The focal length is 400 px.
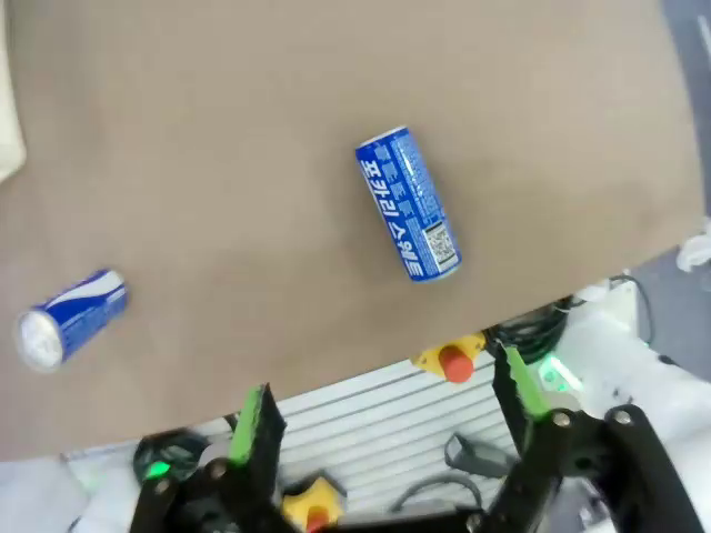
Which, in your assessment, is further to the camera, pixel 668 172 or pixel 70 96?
pixel 668 172

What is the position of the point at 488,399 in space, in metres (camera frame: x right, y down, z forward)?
(0.210, 0.200, 0.597)

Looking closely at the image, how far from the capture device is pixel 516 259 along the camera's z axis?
15.73 inches

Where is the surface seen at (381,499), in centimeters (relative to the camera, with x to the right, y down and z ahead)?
(4.4, 39.3, 62.5)

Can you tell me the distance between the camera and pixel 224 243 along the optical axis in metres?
0.36

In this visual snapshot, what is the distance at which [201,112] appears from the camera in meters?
0.33

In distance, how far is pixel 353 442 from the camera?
23.18 inches

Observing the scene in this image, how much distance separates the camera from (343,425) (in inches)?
22.82

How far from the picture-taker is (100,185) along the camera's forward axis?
335 mm

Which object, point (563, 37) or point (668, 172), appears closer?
point (563, 37)

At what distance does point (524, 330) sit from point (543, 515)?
0.53m

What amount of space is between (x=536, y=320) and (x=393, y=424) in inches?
10.48

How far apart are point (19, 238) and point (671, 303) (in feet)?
7.95

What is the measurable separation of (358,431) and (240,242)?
366mm

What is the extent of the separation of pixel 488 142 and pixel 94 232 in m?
0.40

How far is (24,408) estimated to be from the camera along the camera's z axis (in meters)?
0.38

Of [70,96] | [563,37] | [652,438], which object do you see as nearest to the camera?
[652,438]

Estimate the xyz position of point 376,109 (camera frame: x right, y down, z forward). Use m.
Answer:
(0.018, -0.152, 0.350)

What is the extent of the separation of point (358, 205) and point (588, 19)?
1.156 feet

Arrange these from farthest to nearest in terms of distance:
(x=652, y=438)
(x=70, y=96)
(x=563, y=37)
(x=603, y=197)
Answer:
(x=603, y=197)
(x=563, y=37)
(x=70, y=96)
(x=652, y=438)

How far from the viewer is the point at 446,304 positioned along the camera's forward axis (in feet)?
1.32

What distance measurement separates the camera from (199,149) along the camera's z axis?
0.34m
